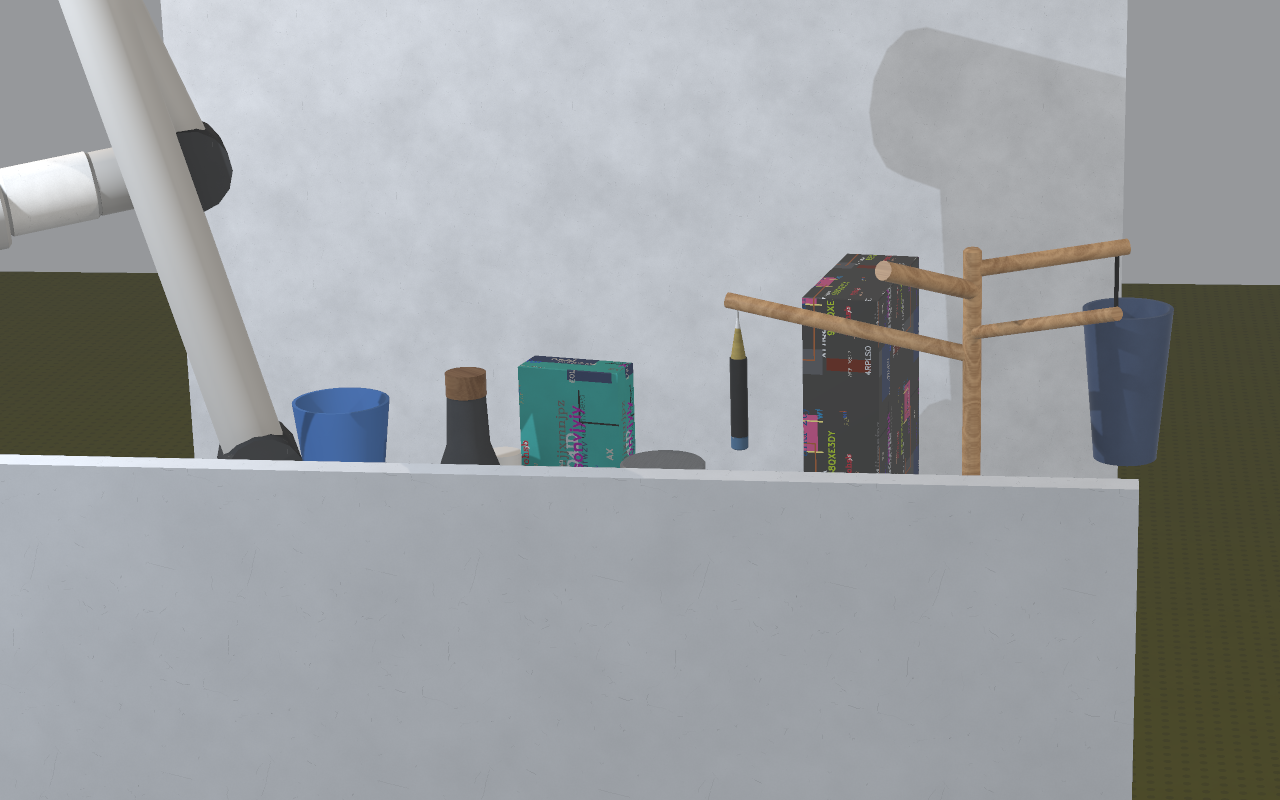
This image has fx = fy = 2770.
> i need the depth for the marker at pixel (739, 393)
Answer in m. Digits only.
2.07
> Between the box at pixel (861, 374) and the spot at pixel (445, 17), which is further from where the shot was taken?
spot at pixel (445, 17)
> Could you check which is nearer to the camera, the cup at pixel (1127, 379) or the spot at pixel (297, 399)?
cup at pixel (1127, 379)
